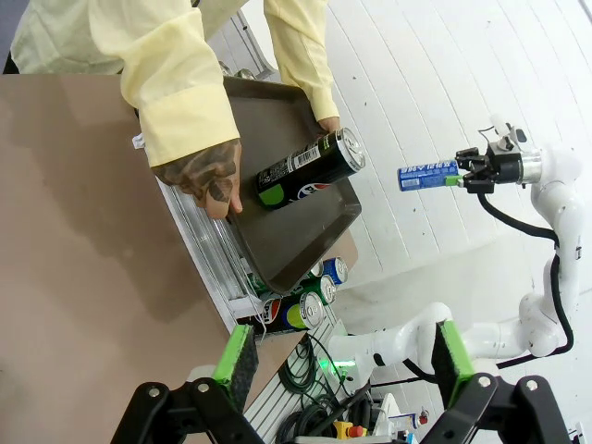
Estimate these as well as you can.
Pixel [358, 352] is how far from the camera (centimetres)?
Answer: About 96.0 cm.
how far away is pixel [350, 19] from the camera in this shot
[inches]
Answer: About 67.0 in.
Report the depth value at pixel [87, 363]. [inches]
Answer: About 12.2 in.
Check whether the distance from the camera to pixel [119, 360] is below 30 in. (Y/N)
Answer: Y.
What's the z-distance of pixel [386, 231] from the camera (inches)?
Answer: About 78.4 in.
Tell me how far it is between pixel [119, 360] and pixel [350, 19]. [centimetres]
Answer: About 200.5 cm.
